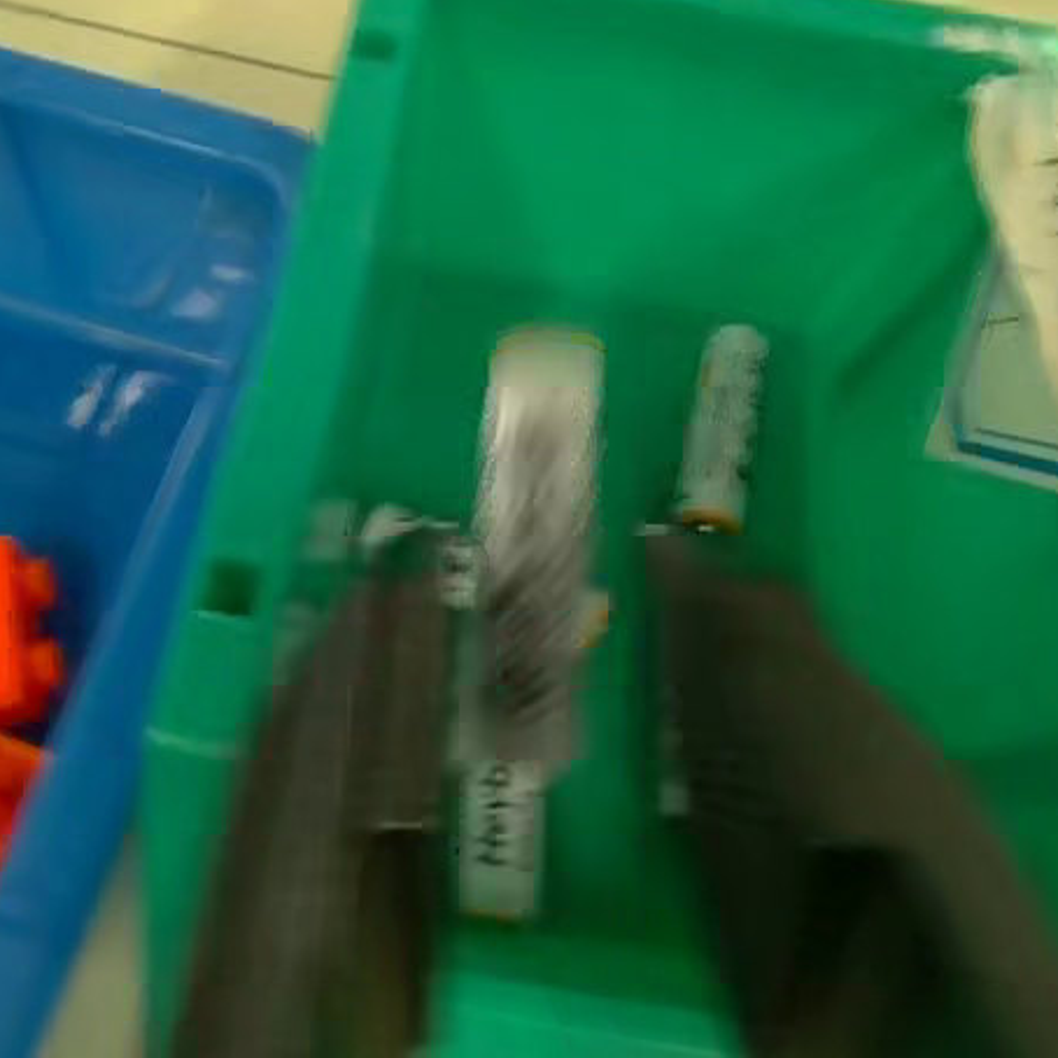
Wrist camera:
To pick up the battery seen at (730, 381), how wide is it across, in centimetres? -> About 1.4 cm.
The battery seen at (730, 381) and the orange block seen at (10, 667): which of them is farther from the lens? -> The battery is further.
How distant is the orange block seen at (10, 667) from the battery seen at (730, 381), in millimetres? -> It comes to 161 mm.
